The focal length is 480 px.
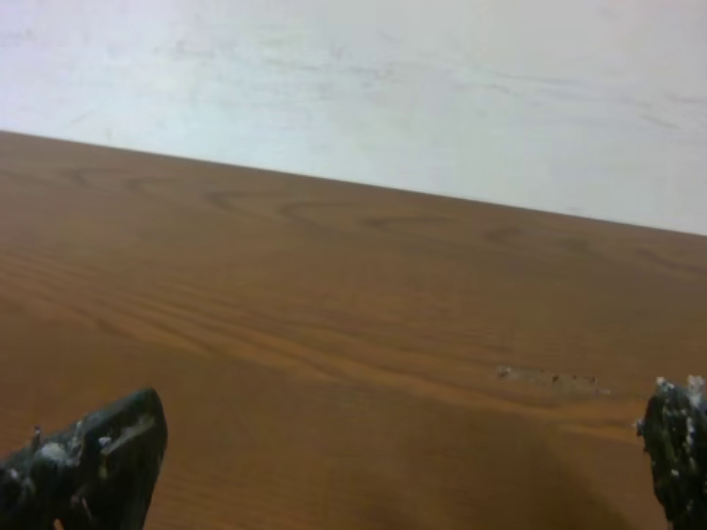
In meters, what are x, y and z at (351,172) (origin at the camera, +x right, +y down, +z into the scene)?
(-0.002, -0.121, 0.630)

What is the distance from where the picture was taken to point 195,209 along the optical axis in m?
0.561

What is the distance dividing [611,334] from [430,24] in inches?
14.80

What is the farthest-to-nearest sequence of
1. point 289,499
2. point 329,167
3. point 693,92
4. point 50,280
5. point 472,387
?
point 329,167 → point 693,92 → point 50,280 → point 472,387 → point 289,499

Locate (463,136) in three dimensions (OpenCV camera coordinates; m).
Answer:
(0.133, -0.155, 0.567)

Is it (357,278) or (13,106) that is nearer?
(357,278)

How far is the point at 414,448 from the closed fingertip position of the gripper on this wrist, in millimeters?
212

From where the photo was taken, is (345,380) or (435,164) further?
(435,164)

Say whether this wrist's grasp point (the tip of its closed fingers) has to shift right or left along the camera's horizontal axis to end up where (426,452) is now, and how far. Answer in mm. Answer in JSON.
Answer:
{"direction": "right", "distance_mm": 36}

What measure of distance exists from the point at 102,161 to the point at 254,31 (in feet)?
0.915

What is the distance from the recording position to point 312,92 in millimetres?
592

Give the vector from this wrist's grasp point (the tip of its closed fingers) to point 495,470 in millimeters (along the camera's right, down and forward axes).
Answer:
(76, 87, 181)

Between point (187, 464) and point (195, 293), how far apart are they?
0.171 m

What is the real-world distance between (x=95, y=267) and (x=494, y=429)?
374 millimetres

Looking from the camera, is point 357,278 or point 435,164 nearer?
point 357,278

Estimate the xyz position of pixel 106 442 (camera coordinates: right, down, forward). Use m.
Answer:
(-0.039, 0.028, 0.080)

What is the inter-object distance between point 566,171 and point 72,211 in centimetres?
56.5

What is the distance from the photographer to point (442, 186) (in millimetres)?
605

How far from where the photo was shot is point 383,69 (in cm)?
55.6

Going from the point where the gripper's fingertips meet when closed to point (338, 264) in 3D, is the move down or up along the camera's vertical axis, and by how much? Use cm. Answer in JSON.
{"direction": "up", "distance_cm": 3.5}

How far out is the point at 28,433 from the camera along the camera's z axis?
0.299 metres

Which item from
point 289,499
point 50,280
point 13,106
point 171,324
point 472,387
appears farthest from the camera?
point 13,106

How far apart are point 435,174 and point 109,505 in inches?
21.89

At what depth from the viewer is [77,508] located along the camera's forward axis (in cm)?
7.5

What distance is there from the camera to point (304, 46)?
56.9cm

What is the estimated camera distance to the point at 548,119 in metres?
0.532

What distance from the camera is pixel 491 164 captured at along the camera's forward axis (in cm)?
57.4
